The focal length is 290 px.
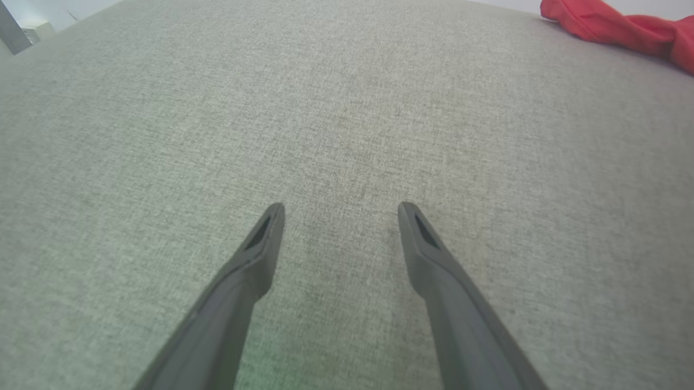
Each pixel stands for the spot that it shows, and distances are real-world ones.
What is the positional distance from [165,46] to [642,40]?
376 mm

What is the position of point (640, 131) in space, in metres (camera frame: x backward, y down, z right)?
(-0.159, -0.037, 0.170)

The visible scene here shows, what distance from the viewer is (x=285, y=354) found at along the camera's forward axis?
0.306ft

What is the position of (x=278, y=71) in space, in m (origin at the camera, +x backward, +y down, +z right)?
(-0.172, -0.076, -0.042)

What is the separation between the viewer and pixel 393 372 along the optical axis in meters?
0.092

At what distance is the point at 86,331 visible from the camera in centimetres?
9.3

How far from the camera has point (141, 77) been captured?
16.6cm

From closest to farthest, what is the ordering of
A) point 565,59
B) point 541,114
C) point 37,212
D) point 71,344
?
point 71,344
point 37,212
point 541,114
point 565,59

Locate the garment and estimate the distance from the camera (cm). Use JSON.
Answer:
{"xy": [622, 25], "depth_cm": 22.4}

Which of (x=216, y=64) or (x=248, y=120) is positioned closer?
(x=248, y=120)

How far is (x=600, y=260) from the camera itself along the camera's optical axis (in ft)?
0.370

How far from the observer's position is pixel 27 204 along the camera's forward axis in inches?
4.58

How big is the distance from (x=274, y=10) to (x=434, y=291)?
252 millimetres

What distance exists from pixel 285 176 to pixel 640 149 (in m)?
0.191

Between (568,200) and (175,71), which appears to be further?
(175,71)

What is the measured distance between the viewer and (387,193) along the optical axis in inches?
4.95

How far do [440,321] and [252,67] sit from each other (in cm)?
17.4

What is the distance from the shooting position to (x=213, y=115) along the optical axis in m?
0.148
